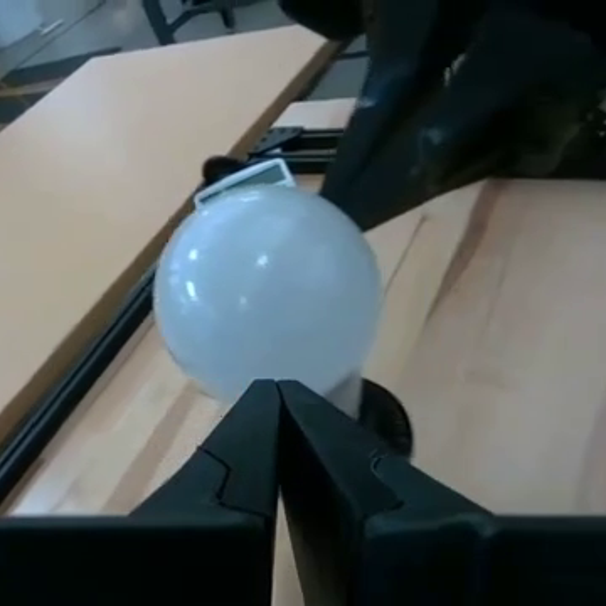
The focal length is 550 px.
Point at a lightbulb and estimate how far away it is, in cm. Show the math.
Location: (268, 271)
Endpoints: (155, 283), (380, 307)
Span in pixels = √((380 - 155)² + (307 - 283)²) = 226 px
True span ≈ 5.6 cm
Distance from the camera = focal length × true span / span in pixels = 550 × 5.6 / 226 = 13.6 cm
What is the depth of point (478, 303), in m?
0.466
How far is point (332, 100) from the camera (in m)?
0.830
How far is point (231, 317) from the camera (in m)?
0.128
